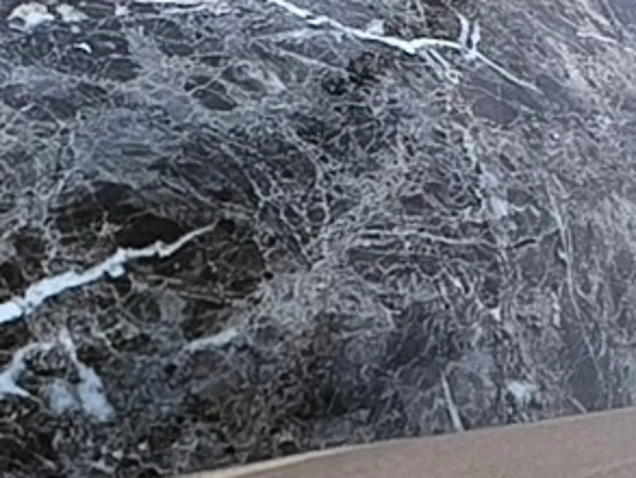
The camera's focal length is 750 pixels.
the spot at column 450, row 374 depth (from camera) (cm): 26.1
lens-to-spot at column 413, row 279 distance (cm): 27.1
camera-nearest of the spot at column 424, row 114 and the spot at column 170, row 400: spot at column 170, row 400
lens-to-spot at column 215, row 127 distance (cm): 25.6
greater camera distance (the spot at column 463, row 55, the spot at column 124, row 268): spot at column 463, row 55
